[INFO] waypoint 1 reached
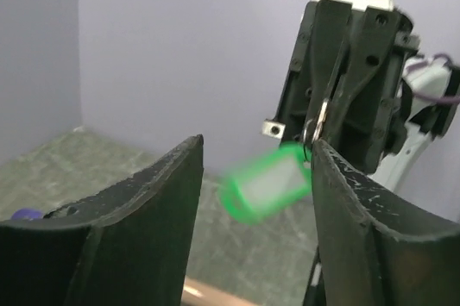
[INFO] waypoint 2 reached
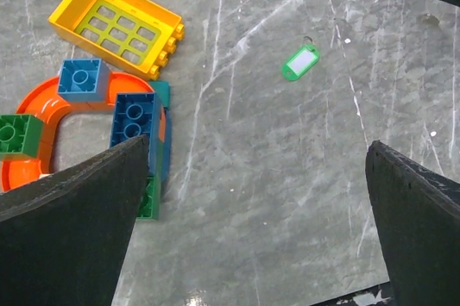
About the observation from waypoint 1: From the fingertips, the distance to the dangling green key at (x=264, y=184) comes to 0.019 metres.
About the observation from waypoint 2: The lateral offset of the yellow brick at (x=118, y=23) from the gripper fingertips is 0.147 metres left.
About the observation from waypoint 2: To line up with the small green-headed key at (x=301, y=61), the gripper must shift right.
